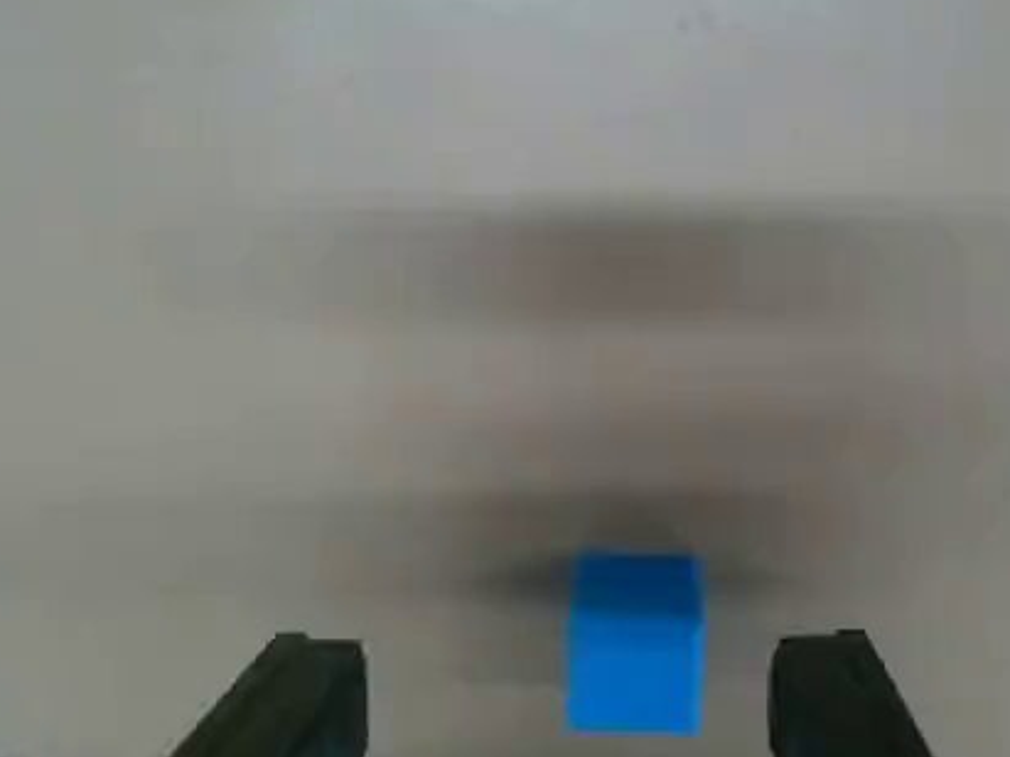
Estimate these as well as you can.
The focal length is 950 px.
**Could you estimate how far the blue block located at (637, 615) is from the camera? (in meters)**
Approximately 0.244 m.

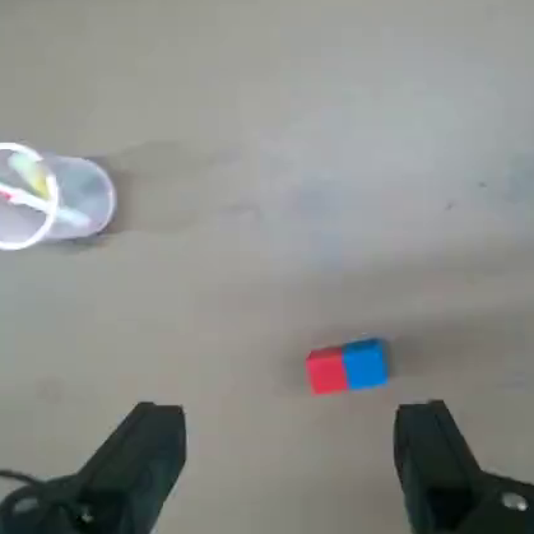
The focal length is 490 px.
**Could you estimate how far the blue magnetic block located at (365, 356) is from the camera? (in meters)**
Approximately 0.456 m.

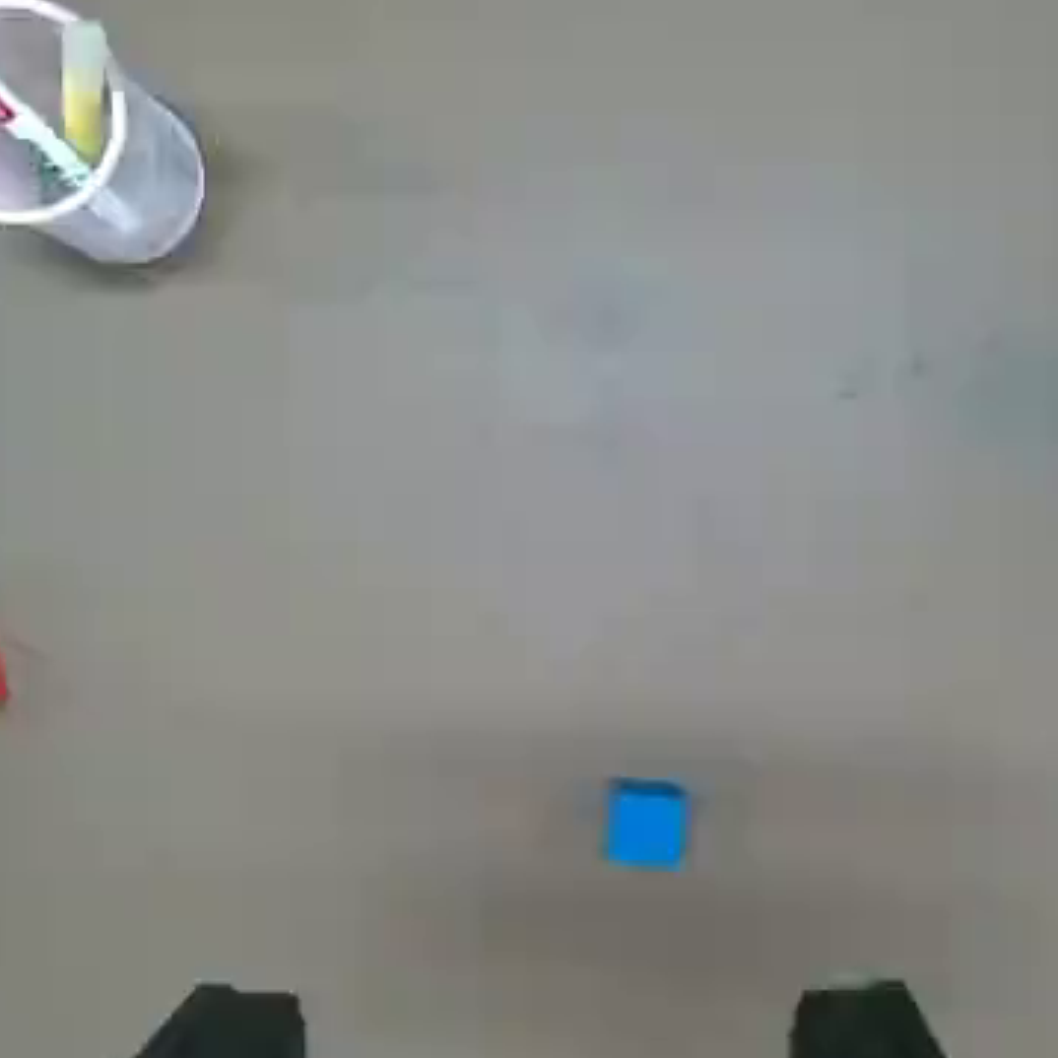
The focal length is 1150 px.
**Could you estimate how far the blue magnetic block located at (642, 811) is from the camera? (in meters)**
Approximately 0.563 m.

